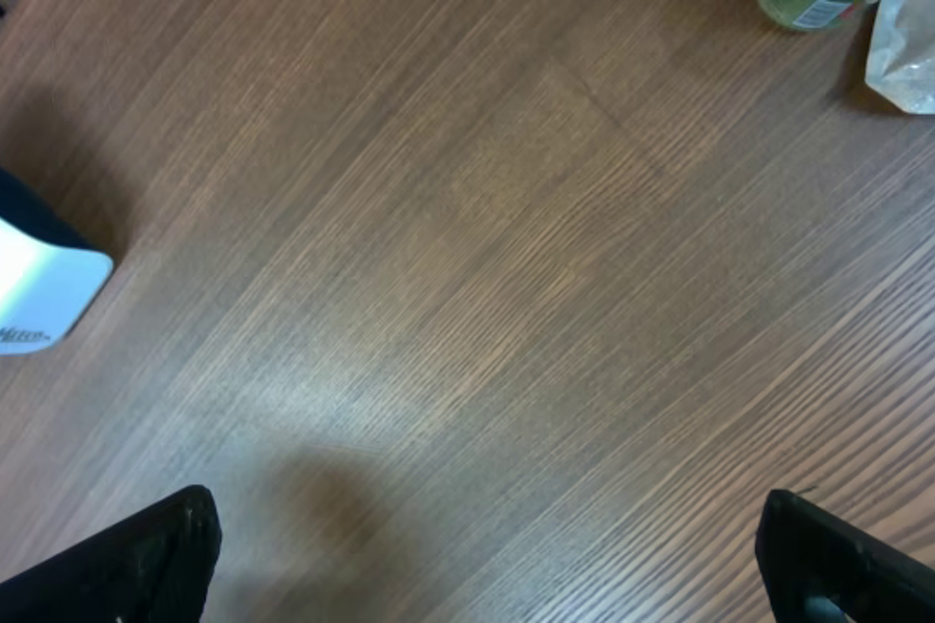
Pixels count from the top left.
is the white barcode scanner left of the jaws
Yes or no? Answer: yes
Distance from the jaw tips to the white barcode scanner along the approach axis? Roughly is fine. Reply in plain English. Answer: Along the tool axis, the white barcode scanner sits beyond the tool tip by 22 cm.
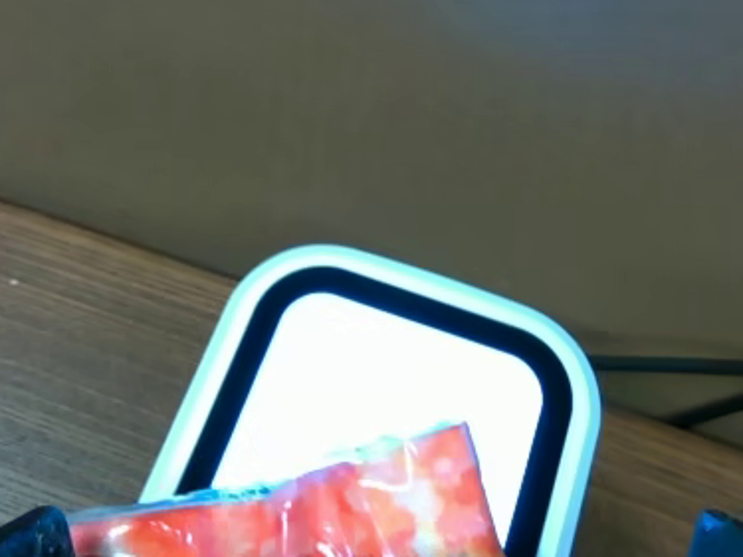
Distance from the jaw tips to the white barcode scanner along the approach axis? Roughly is fine. Reply in plain English. Answer: Along the tool axis, the white barcode scanner sits beyond the tool tip by 6 cm.
